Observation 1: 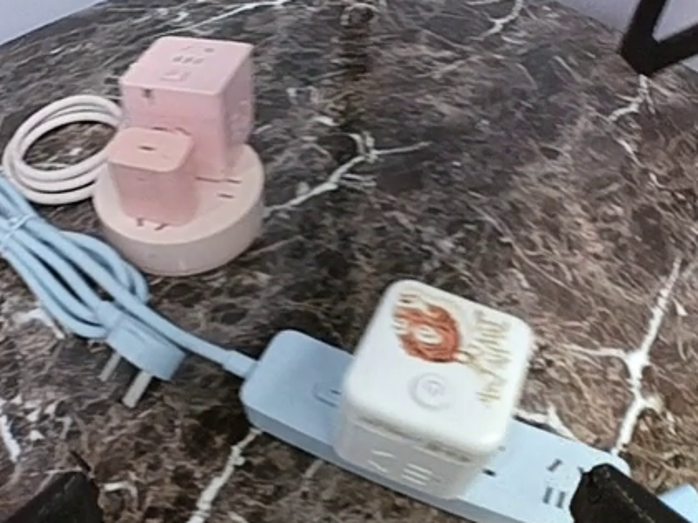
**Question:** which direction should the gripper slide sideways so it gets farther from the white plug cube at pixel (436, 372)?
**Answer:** Left.

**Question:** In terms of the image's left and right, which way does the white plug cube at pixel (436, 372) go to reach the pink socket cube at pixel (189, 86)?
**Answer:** Left.

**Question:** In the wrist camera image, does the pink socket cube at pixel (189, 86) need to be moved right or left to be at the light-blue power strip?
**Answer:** Right.

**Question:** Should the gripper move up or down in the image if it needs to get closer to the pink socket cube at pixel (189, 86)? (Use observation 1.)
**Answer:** Up.

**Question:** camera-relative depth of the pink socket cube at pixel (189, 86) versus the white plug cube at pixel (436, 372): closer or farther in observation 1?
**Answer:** Farther.

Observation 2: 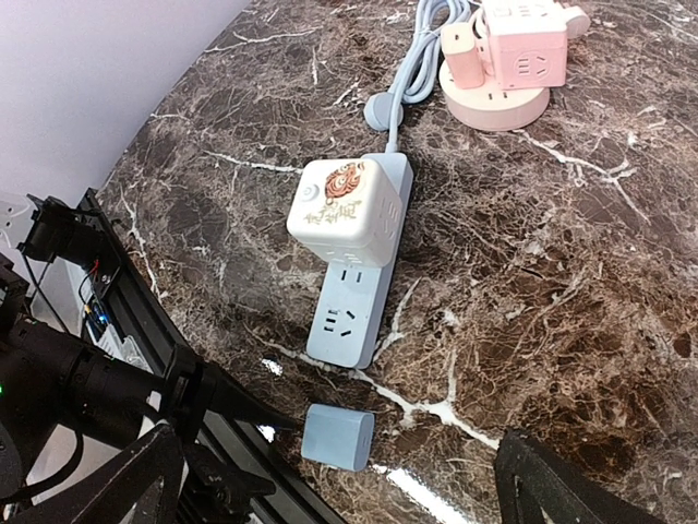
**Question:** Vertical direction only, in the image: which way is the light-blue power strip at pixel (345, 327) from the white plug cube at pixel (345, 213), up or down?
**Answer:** Down.

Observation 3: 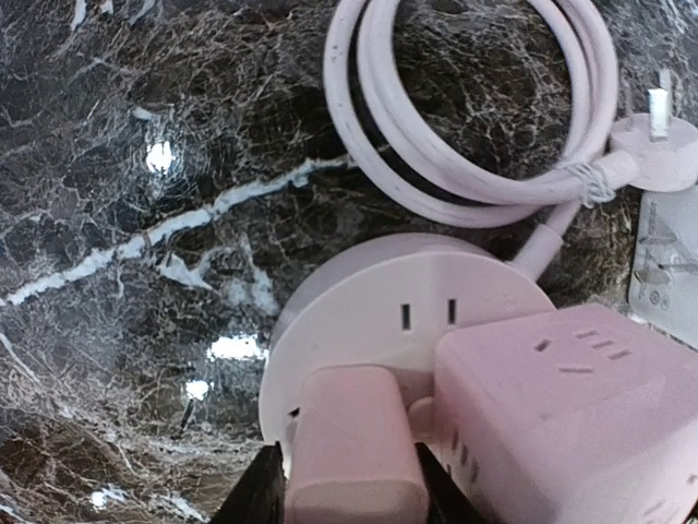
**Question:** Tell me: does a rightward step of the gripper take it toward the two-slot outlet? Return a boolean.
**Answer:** True

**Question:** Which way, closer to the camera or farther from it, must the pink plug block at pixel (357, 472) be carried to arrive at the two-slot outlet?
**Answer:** Farther.

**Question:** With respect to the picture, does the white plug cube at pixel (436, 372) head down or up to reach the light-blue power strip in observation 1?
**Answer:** Down.

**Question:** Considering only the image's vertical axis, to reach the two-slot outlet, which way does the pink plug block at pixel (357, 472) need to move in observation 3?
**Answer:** Up.

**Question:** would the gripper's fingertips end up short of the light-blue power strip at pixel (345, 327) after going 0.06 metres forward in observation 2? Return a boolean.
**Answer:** True

